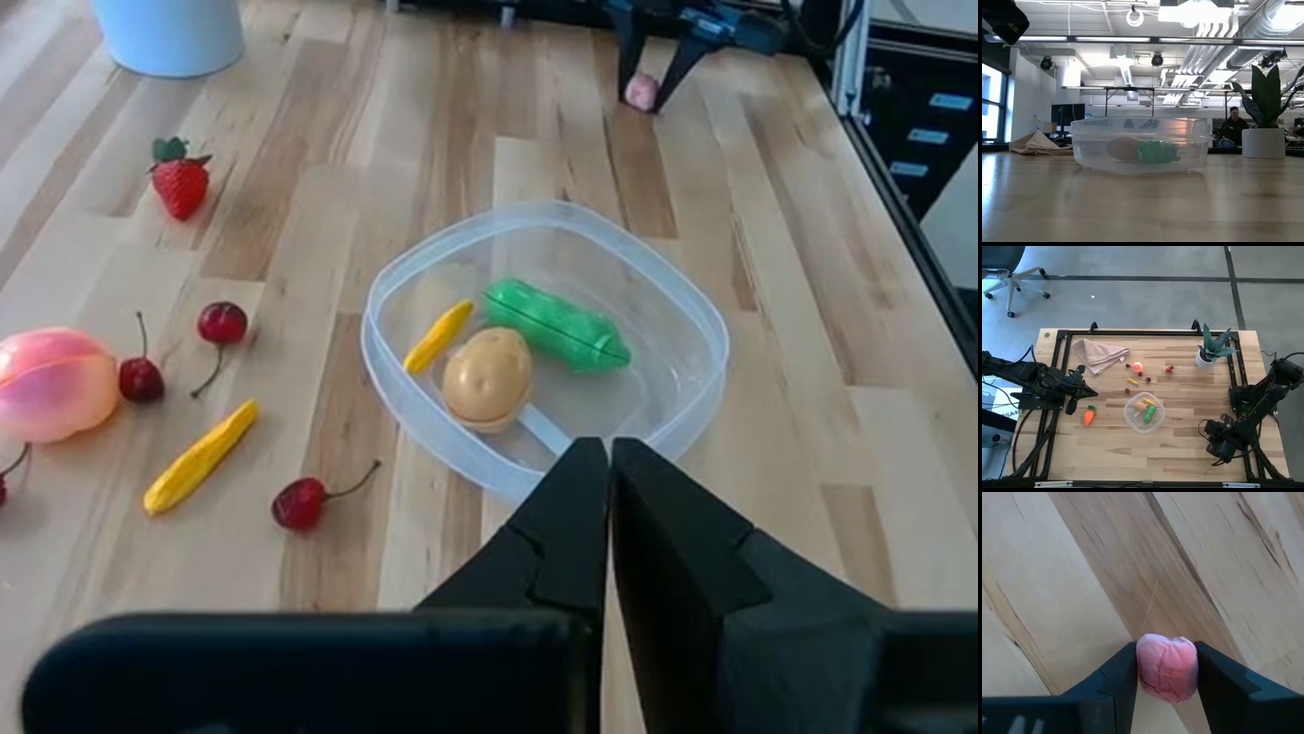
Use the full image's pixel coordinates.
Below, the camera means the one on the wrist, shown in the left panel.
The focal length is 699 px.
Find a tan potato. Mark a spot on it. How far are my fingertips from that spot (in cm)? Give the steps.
Where the fingertips would meet: at (620, 475), depth ~ 11.0 cm
Tan potato: at (489, 375), depth ~ 34.9 cm
Ahead = object depth - fingertip depth = 34.9 - 11.0 = 23.9 cm
Right of the fingertips ~ -4.3 cm
Down from the fingertips ~ -0.8 cm
Distance = sqrt(ahead**2 + right**2 + down**2) = sqrt(23.9**2 + (-4.3)**2 + (-0.8)**2) = 24.3 cm
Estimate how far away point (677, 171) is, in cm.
54.9
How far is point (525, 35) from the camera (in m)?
0.649
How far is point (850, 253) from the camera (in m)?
0.516
